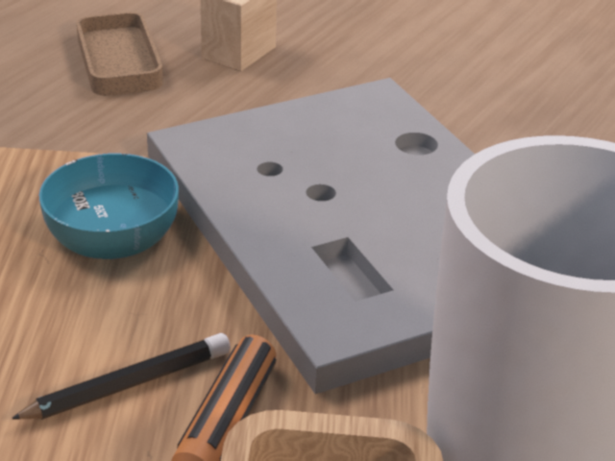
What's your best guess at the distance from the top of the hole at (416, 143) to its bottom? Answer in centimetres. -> 0.8
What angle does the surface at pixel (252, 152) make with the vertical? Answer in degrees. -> 90
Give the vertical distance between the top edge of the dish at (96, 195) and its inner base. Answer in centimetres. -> 1.5
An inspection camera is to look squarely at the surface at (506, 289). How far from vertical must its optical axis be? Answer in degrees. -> 90
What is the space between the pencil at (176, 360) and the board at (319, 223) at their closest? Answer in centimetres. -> 2.1
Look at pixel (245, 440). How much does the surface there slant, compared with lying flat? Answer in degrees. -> 1
